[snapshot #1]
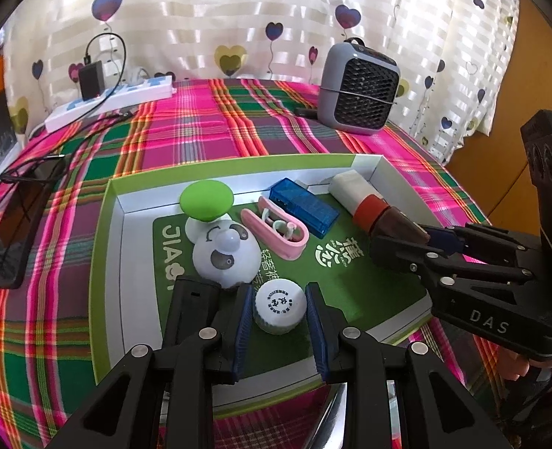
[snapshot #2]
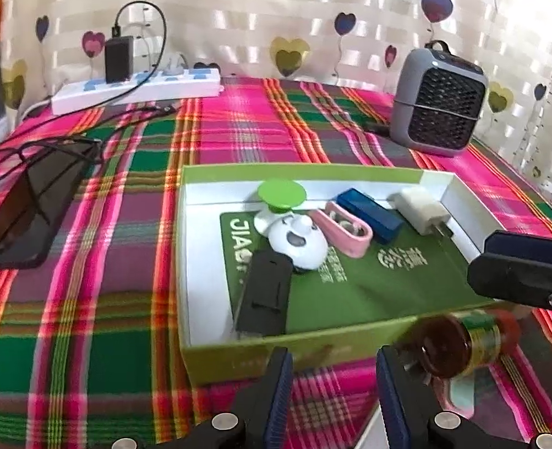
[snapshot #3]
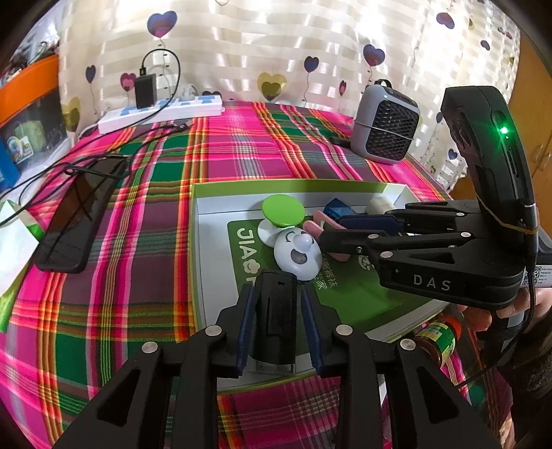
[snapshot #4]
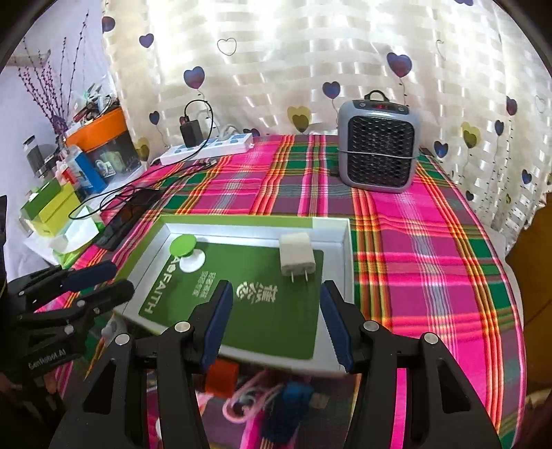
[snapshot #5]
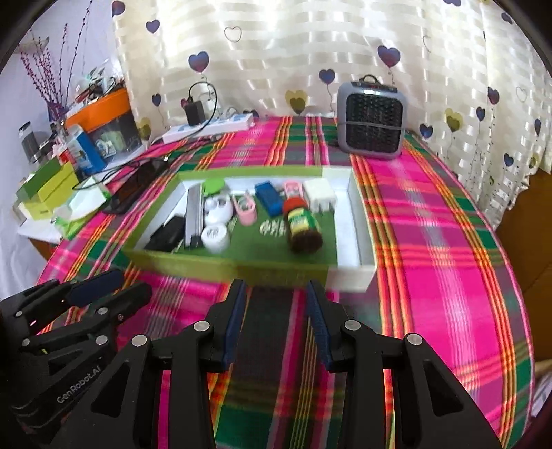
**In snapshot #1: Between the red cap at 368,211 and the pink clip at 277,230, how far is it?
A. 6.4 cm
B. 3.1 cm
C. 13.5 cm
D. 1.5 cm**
A. 6.4 cm

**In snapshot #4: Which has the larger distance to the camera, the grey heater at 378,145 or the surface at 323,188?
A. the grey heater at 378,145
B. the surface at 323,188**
B. the surface at 323,188

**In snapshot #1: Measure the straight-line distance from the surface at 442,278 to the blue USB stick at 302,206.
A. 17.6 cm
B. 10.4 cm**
B. 10.4 cm

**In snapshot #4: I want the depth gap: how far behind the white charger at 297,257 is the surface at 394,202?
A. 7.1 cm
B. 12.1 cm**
A. 7.1 cm

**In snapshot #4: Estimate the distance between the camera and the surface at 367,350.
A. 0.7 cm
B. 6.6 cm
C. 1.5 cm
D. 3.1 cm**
B. 6.6 cm

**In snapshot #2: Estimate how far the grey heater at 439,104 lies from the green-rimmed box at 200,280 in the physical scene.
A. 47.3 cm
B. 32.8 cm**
B. 32.8 cm

